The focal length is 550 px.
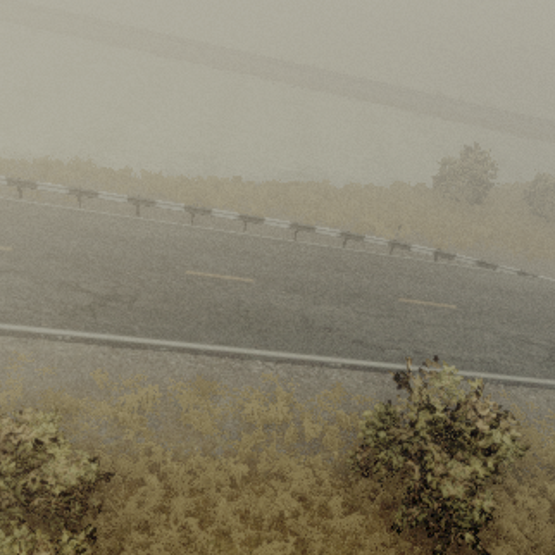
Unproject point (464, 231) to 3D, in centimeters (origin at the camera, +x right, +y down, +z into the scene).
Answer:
(903, -214, 2575)

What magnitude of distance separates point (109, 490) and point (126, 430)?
1.37 metres

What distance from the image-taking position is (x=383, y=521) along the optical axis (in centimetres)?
1186

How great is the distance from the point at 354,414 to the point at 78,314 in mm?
8123

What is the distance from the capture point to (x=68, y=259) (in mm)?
18203

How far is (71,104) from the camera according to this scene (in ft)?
111

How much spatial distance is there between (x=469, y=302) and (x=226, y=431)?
36.5 feet

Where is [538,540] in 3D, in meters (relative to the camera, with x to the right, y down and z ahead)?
(5.94, 5.97, 11.50)

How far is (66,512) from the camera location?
10085 mm

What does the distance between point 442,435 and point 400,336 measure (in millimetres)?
7047

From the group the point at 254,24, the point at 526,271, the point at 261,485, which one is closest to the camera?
the point at 261,485

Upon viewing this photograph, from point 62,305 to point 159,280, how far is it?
2980 mm

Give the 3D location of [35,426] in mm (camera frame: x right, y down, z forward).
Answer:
(-4102, 2606, 9860)

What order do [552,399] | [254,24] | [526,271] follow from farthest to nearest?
[254,24] > [526,271] > [552,399]

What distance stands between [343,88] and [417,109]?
6.63 meters

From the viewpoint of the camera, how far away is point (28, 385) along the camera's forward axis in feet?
45.2

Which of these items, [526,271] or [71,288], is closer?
[71,288]

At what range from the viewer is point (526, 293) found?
2144 centimetres

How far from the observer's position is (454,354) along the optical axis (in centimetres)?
1713

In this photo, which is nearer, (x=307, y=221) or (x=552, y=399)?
(x=552, y=399)

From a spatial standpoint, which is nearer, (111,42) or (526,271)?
(526,271)
